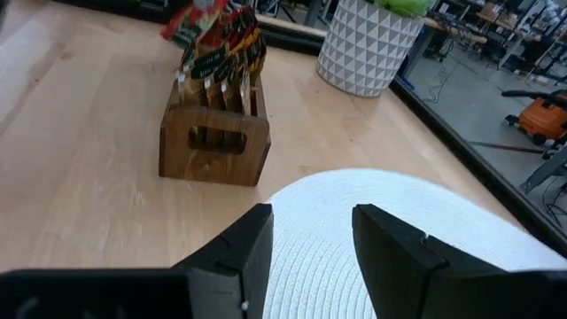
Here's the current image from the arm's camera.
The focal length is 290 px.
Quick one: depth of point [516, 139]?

It's 293.5 centimetres away.

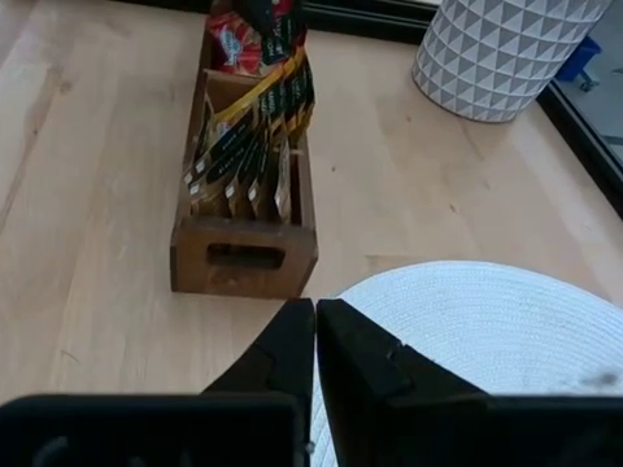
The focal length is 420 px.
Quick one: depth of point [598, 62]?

It's 272.3 centimetres away.

